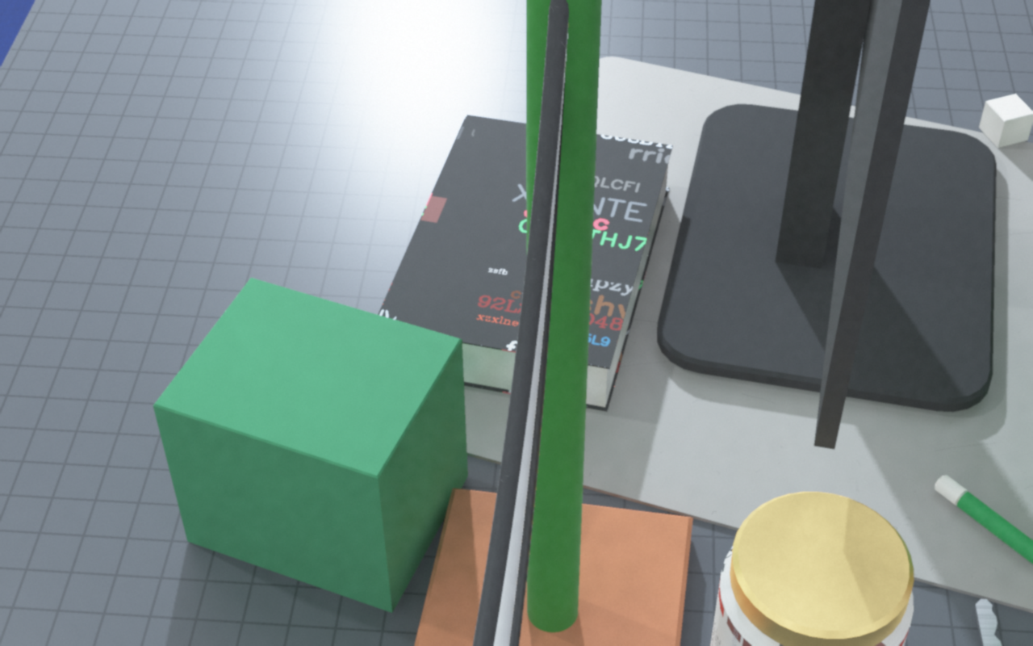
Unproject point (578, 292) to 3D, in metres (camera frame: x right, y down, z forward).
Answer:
(0.021, -0.010, 0.535)

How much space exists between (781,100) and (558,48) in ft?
1.75

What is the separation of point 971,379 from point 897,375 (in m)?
0.04

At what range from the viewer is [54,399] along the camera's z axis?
0.79m

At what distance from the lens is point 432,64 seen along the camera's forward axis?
3.256 ft

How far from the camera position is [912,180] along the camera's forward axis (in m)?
0.89

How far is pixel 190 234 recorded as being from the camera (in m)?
0.88

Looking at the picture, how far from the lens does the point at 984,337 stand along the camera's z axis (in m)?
0.80

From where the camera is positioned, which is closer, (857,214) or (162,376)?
(857,214)

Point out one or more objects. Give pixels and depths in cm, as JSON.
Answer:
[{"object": "monitor", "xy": [783, 274], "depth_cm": 83.8}, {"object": "block", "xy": [1006, 120], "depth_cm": 91.3}]

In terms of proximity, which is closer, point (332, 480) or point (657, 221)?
point (332, 480)

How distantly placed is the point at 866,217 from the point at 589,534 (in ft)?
0.82

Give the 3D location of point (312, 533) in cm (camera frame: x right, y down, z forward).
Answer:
(-8.8, 9.1, 68.2)

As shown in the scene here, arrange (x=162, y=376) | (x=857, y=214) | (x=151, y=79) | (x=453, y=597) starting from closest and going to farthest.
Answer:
(x=857, y=214), (x=453, y=597), (x=162, y=376), (x=151, y=79)

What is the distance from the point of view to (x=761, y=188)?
2.910 ft

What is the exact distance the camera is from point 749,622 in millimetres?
581

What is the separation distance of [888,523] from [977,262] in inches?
11.54

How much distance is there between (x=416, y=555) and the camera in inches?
27.99
